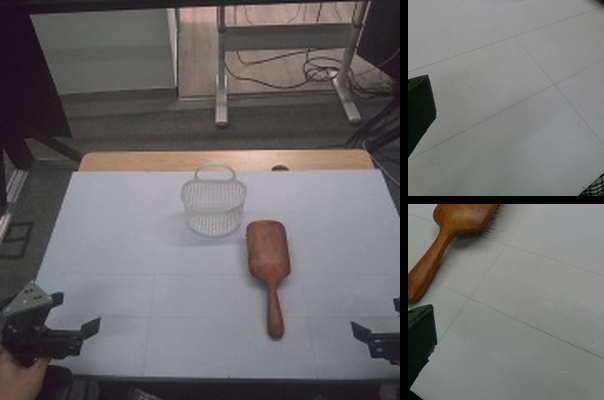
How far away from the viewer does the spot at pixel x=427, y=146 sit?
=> 16.6 cm.
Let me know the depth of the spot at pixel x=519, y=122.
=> 19.2 cm.
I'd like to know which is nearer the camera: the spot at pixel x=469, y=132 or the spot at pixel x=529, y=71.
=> The spot at pixel x=469, y=132.
